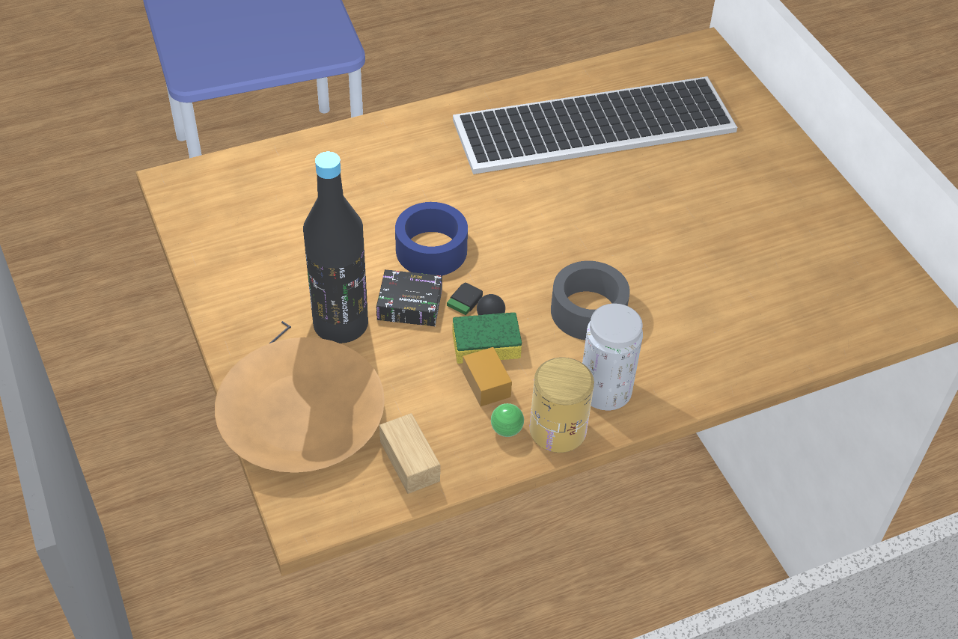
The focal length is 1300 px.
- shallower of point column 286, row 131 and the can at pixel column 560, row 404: can at pixel column 560, row 404
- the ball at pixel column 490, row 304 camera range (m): 1.77
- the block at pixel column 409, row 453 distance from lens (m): 1.61
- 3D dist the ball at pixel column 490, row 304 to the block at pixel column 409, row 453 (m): 0.27
